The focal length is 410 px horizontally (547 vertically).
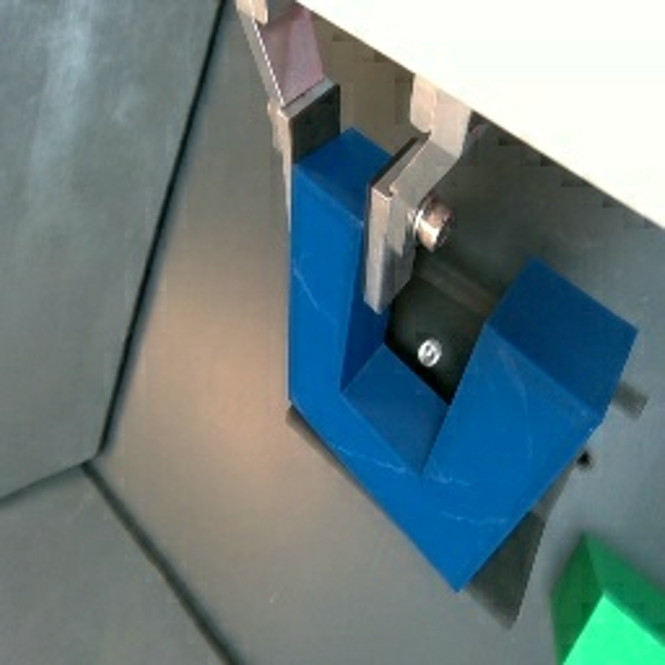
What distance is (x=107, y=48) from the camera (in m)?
0.245

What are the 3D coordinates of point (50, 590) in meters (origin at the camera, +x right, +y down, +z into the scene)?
(-0.193, 0.137, 0.283)

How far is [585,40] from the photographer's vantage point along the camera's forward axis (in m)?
0.058

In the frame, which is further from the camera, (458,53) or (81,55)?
(81,55)

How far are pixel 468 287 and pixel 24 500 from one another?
34.7 cm

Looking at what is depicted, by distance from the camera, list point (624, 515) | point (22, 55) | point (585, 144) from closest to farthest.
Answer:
1. point (585, 144)
2. point (624, 515)
3. point (22, 55)

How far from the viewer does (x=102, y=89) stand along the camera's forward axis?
250 mm

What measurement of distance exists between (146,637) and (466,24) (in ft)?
1.030

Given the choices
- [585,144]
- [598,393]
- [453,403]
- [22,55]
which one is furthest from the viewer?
[22,55]

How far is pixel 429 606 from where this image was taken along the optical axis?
0.213 meters

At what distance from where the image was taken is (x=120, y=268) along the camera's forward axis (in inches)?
11.05

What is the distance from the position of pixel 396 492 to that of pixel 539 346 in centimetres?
7.9

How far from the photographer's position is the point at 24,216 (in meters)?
0.258

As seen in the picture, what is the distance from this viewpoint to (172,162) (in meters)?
0.271

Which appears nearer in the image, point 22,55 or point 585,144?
point 585,144

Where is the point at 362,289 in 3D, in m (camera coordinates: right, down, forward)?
(0.012, -0.011, 0.136)

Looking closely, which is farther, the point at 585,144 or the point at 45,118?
the point at 45,118

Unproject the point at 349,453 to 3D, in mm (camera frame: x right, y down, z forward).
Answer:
(10, 39, 175)

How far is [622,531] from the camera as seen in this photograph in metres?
0.176

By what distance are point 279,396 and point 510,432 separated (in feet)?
0.532

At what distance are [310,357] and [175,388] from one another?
0.515 ft

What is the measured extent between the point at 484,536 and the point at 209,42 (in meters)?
0.262

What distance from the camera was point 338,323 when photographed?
0.145 m
